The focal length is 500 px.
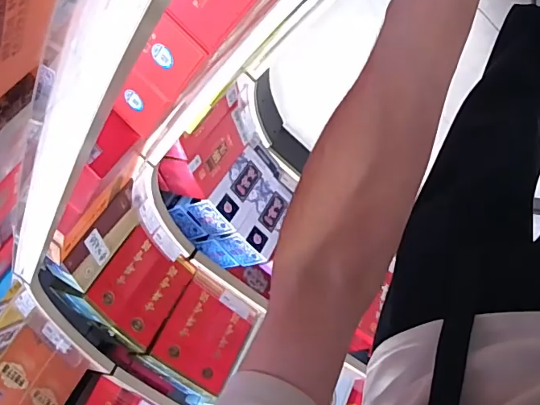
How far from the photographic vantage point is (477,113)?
0.630m

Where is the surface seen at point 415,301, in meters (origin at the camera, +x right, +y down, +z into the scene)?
(0.155, 0.114, 0.528)

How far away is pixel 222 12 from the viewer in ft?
1.302

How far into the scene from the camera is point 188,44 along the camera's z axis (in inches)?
17.44

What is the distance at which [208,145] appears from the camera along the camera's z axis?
126.8cm

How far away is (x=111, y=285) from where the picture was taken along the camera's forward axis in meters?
1.139

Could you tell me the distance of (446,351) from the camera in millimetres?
456

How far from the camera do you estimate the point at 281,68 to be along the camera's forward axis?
55.37 inches

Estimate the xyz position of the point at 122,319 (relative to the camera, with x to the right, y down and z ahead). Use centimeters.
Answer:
(-36.3, 29.0, 114.5)

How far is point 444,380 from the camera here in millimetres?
439

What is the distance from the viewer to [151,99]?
532 mm
